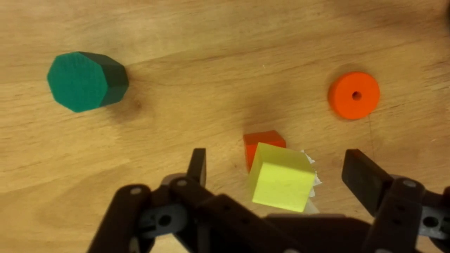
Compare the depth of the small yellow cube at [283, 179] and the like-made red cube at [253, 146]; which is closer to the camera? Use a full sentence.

Of the small yellow cube at [283, 179] and the like-made red cube at [253, 146], the one in front from the camera's view is the small yellow cube.

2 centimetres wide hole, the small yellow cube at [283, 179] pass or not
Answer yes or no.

no

